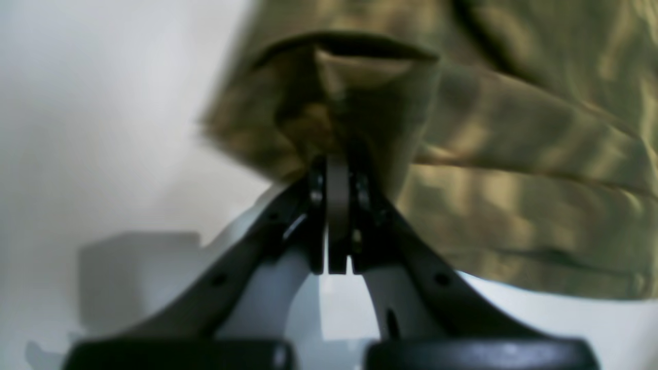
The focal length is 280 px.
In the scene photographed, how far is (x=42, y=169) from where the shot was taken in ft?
0.371

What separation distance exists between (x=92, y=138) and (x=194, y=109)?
0.141 ft

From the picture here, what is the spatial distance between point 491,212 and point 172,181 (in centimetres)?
15.3

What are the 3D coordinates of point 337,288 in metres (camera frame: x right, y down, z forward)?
(0.002, 0.048, 0.135)

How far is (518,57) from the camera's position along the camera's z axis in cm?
14.5

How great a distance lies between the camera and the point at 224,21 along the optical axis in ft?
0.408

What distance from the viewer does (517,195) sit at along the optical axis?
0.147m

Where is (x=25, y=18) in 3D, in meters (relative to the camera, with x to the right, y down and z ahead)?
(-0.126, -0.070, 0.110)

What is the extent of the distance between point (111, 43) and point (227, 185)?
76 millimetres

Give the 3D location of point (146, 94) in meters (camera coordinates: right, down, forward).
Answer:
(-0.081, -0.040, 0.119)

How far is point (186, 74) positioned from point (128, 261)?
8.5cm

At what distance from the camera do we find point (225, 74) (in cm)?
12.3

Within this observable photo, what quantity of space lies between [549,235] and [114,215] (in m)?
0.212

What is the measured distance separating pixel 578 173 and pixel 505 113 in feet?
0.205

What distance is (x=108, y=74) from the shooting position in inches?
4.58

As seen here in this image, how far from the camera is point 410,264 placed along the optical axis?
0.220 feet

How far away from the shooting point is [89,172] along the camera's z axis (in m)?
0.116

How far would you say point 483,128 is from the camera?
0.142 m
